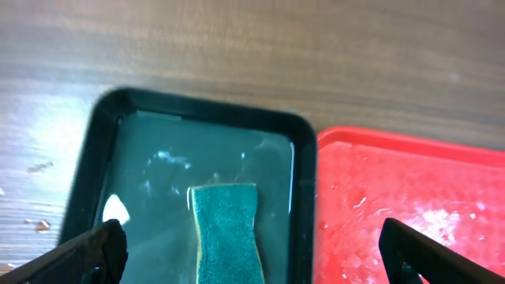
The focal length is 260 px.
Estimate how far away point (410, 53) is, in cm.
32.7
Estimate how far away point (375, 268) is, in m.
0.248
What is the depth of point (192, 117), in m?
0.244
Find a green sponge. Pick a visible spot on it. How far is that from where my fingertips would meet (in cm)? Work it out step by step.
Where the fingertips would meet: at (250, 233), depth ≈ 9.5 cm
Green sponge: at (225, 229), depth ≈ 20.4 cm
Ahead = object depth - fingertip depth = 20.4 - 9.5 = 10.9 cm
Right of the fingertips ≈ -2.1 cm
Down from the fingertips ≈ 3.5 cm
Distance = √(ahead² + right² + down²) = √(10.9² + (-2.1)² + 3.5²) = 11.6 cm
